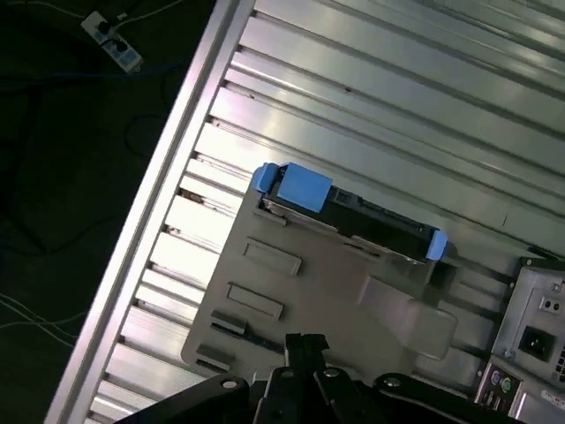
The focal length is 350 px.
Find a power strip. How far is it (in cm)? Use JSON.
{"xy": [128, 59], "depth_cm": 116.4}
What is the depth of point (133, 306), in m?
0.348
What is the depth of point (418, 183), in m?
0.354
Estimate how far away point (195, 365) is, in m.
0.318
